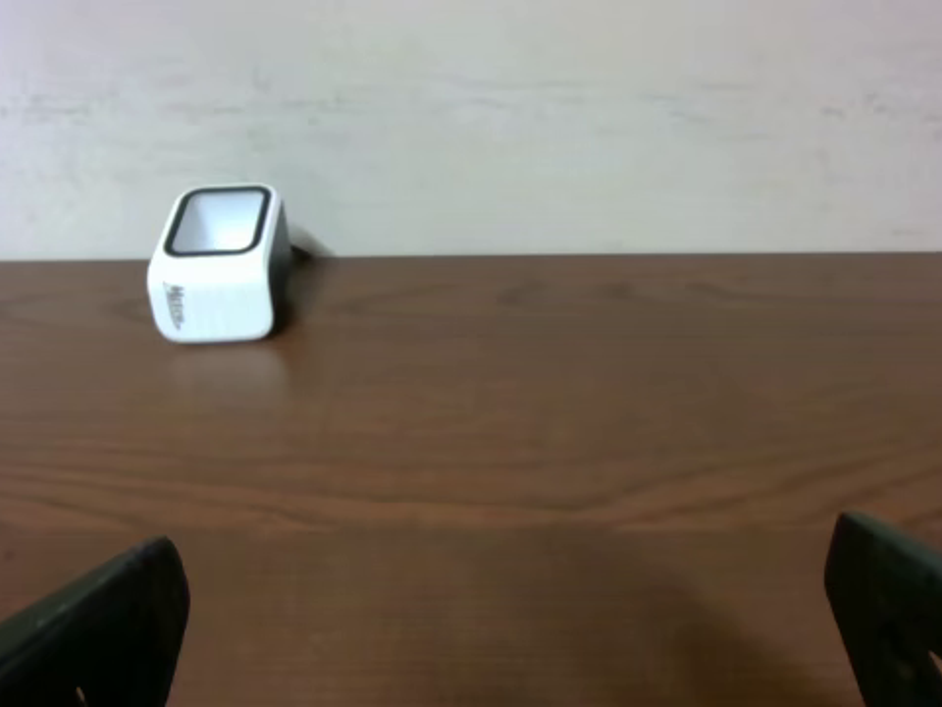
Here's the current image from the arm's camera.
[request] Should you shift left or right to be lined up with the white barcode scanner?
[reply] left
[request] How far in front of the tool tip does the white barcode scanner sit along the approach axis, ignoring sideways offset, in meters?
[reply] 0.389
